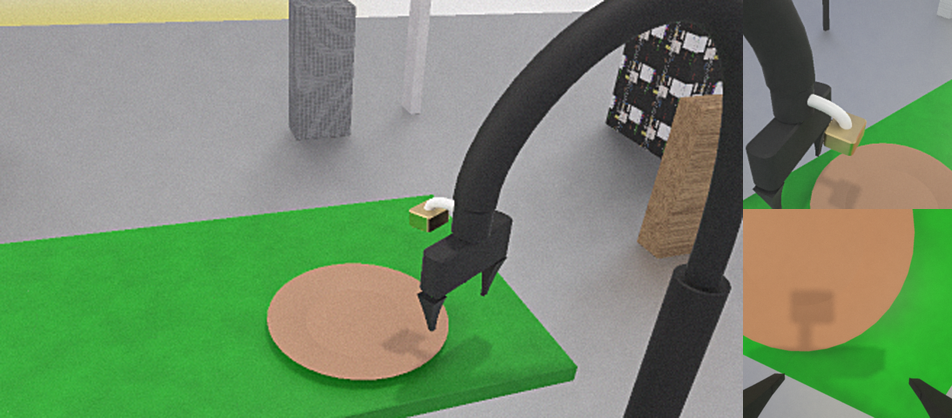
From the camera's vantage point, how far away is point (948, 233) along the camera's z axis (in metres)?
0.17

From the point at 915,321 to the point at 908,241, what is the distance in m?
0.10

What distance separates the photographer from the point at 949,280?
17.5 cm

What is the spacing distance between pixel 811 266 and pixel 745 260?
80 mm

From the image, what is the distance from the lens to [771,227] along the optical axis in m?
0.16

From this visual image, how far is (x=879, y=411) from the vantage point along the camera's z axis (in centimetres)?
19.4

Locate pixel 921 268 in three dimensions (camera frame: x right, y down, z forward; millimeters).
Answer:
(93, -57, 173)

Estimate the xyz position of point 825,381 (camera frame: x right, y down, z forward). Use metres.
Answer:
(-0.031, 0.094, 0.188)

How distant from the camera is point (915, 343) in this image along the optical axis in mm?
184

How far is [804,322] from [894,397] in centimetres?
16.3

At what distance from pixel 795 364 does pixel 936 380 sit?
0.20 metres

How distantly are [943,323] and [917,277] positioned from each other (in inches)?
2.81

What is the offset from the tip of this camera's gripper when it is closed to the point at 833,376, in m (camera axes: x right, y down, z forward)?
(-0.018, 0.033, 0.074)

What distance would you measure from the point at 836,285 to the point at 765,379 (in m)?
0.12

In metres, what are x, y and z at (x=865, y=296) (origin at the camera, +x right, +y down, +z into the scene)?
(0.021, -0.021, 0.165)

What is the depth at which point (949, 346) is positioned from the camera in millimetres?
185

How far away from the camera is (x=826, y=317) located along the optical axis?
168 millimetres

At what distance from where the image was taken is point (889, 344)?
183 millimetres

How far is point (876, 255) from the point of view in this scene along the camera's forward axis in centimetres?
16.2
